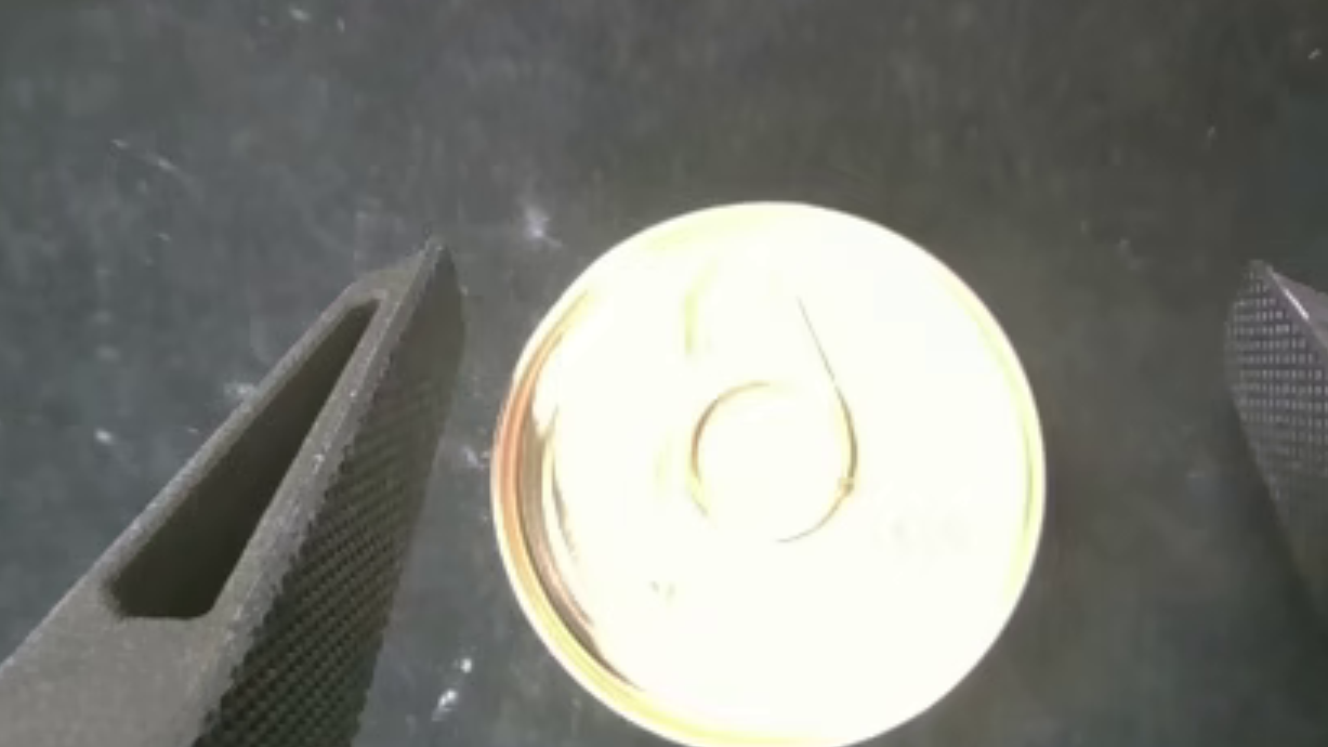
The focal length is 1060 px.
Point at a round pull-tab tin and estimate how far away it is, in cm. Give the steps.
Position in the image: (764, 479)
Edge pixels: (491, 480), (1043, 480)
Size in the image = 1043 - 491 = 552 px
Actual size: about 6.7 cm
Distance from the camera = focal length * actual size / size in the image = 1060 * 6.7 / 552 = 12.9 cm
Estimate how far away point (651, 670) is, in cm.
13.0
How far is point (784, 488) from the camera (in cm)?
12.8
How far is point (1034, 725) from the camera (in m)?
0.164
